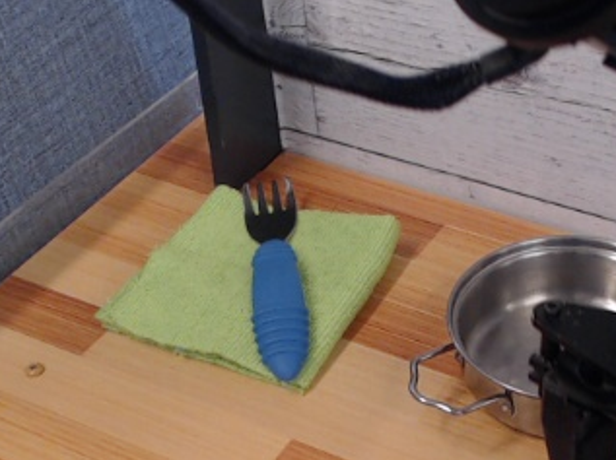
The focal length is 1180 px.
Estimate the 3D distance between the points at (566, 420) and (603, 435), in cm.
2.4
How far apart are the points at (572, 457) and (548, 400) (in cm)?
2.2
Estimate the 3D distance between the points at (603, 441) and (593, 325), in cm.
4.6
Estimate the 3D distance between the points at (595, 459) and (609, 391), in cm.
3.3
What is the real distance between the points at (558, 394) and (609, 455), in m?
0.045
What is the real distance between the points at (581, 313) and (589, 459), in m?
0.051
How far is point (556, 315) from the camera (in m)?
0.362
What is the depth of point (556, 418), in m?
0.368
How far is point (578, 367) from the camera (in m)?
0.361
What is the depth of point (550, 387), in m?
0.362
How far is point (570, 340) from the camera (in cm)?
35.4
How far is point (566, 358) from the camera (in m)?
0.364
